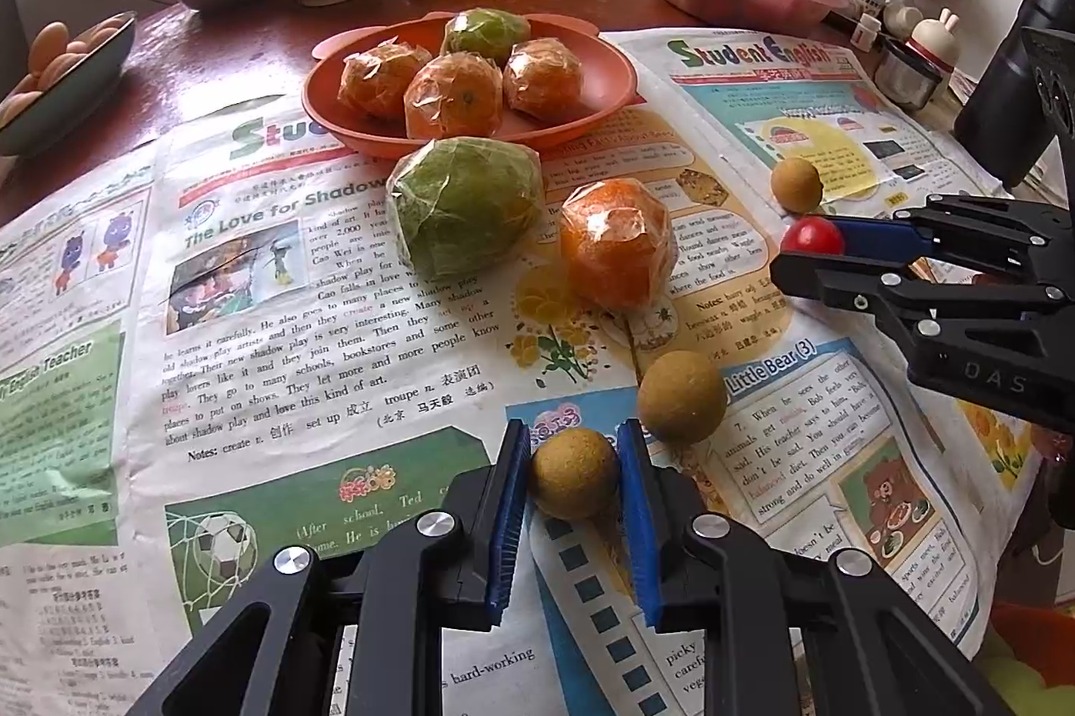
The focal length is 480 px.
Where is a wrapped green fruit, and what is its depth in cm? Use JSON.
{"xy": [462, 206], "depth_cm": 13.1}
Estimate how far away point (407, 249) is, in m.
0.132
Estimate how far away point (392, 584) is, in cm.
6.2
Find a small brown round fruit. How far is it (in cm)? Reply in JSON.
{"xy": [575, 472], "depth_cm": 10.6}
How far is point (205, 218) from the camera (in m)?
0.154
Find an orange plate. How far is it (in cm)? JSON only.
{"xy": [325, 101], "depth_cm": 17.4}
